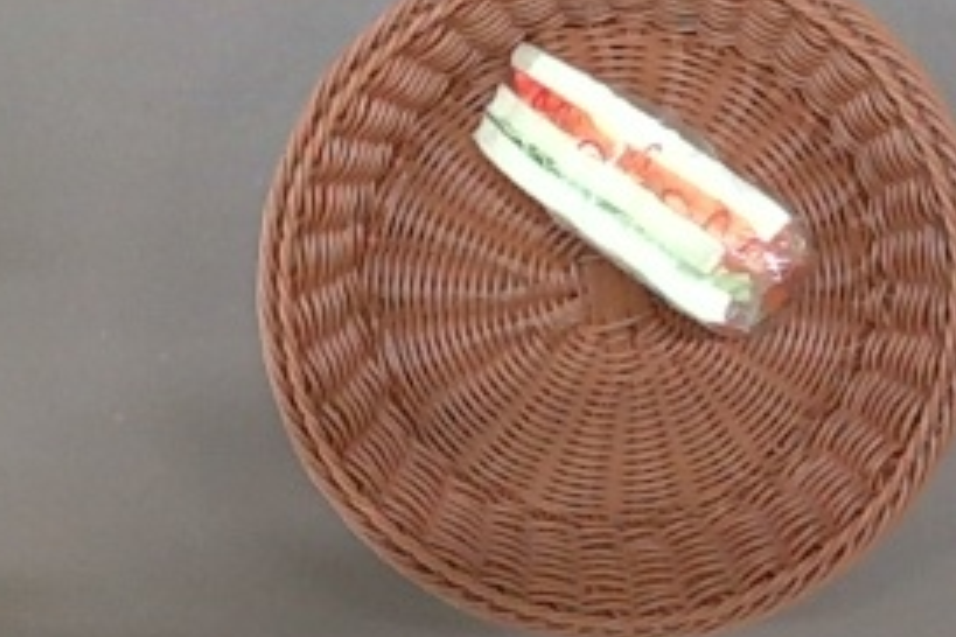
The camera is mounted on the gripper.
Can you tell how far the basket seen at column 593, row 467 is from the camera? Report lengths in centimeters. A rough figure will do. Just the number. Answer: 61
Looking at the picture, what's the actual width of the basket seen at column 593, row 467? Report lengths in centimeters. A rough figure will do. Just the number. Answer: 29
